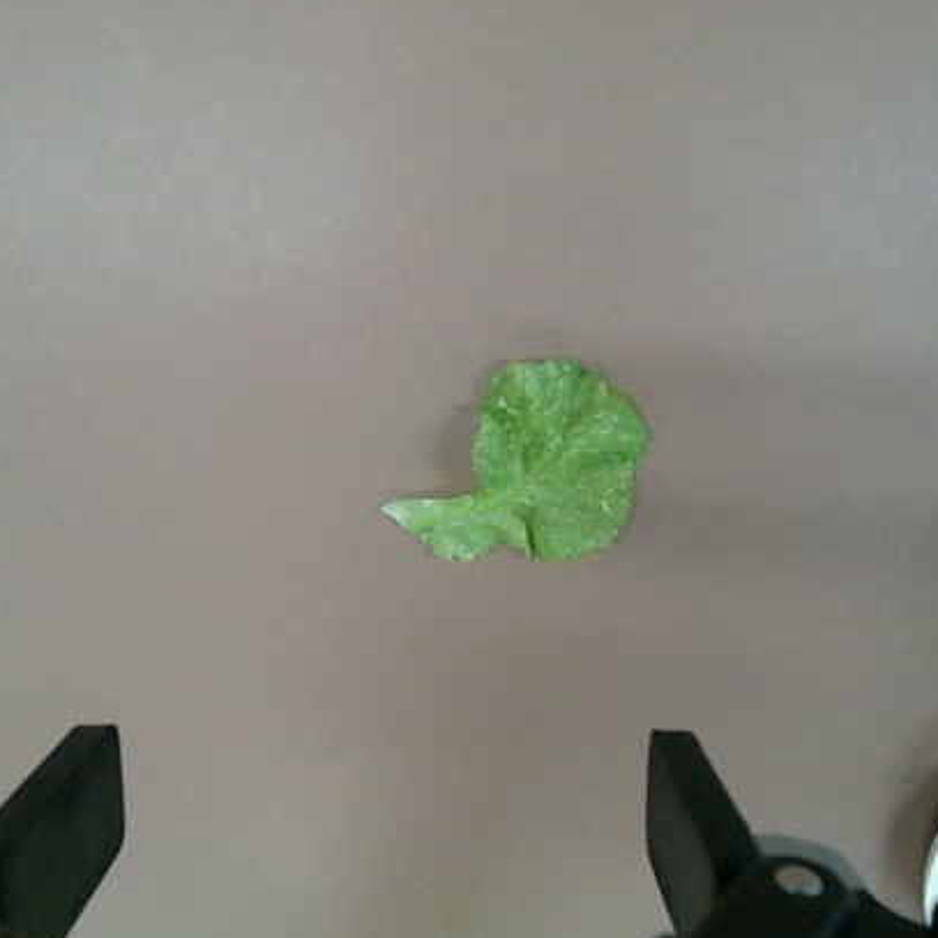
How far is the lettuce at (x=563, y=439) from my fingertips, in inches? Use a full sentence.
The distance from the fingertips to the lettuce at (x=563, y=439) is 16.1 inches.

